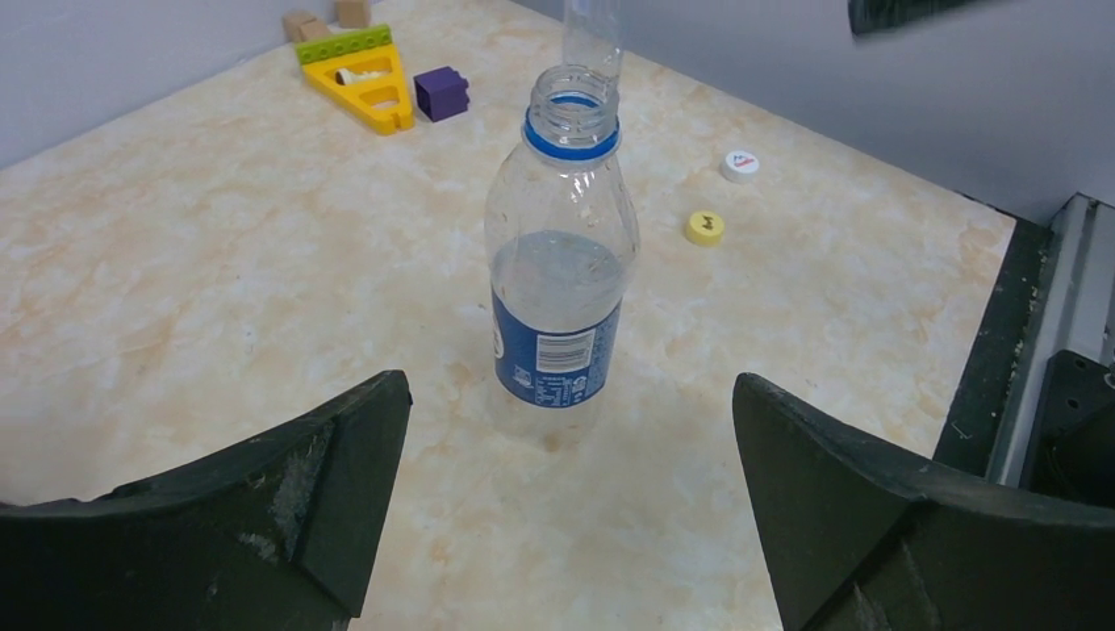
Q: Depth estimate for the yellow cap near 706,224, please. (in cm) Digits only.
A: 46.3
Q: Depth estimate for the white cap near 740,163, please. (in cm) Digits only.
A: 51.0
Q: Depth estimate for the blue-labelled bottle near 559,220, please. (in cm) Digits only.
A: 20.7
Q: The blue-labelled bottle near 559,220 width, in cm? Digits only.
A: 6.1
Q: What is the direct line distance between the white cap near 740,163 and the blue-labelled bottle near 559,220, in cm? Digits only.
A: 35.8
